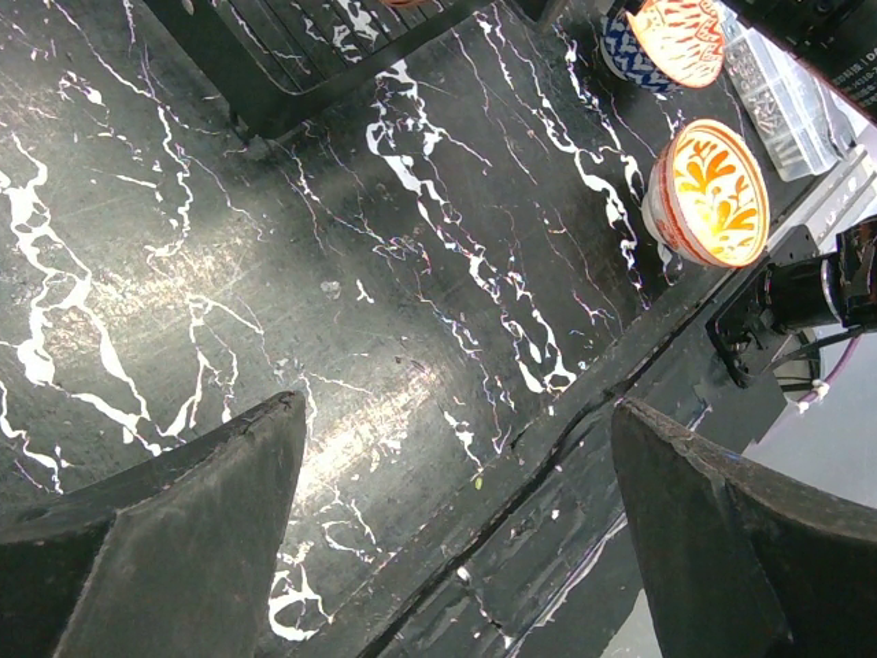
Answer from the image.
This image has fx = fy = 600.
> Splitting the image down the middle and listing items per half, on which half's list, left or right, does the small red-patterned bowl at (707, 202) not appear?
left
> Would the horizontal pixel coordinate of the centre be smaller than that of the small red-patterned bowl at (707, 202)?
yes
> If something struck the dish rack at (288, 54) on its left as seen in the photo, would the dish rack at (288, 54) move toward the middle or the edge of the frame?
the middle
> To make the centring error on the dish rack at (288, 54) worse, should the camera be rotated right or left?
right
